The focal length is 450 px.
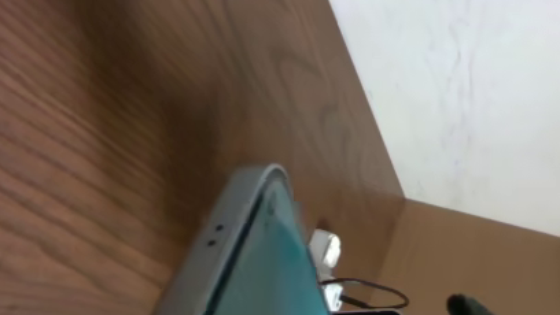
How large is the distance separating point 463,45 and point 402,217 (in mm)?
602

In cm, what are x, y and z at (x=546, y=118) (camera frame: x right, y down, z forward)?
(33.9, -5.0, 52.7)

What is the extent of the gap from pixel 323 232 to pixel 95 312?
346 mm

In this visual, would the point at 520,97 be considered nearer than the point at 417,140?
Yes

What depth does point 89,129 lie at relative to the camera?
0.283m

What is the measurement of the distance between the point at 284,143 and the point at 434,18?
0.206 m

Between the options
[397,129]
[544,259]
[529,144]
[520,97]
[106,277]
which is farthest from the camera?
[544,259]

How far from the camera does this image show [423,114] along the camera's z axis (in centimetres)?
64.4

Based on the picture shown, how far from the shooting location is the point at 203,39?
34.6 cm

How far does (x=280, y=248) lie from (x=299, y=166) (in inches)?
17.87

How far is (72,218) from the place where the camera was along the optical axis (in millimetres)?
286

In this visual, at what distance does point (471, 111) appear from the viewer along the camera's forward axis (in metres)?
0.582

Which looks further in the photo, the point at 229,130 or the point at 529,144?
the point at 529,144

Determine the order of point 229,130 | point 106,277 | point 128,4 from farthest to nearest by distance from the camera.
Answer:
1. point 229,130
2. point 106,277
3. point 128,4

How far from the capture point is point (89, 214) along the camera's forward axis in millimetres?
296

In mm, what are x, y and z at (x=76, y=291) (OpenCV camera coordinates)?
(-128, 85, 301)

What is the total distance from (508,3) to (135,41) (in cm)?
32.4

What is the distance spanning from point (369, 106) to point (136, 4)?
0.457 m

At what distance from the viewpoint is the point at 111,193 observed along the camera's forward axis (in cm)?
30.7

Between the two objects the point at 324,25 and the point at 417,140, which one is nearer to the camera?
the point at 324,25

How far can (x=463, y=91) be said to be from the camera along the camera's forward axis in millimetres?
547

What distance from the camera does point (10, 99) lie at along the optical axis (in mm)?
241

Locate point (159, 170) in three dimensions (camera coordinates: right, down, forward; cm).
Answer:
(-8.5, 1.0, 33.9)
